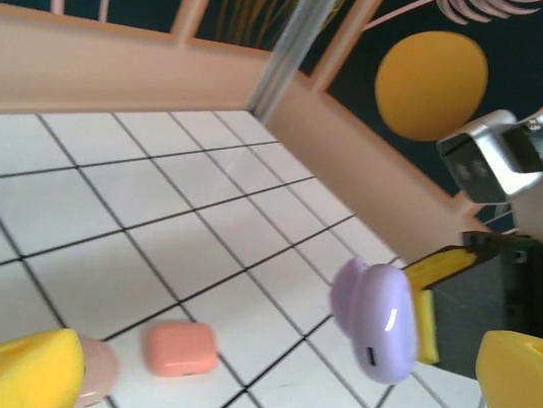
Q1. Turn this picture through a full turn: is the smooth lilac oval charging case at pixel (372, 307) then on the right or left of it?
a. left
b. right
A1. b. right

Q2. Splitting the image down the middle and listing items per half, on which half's list, left or right, does the smooth lilac oval charging case at pixel (372, 307) not appear?
a. right
b. left
A2. b. left

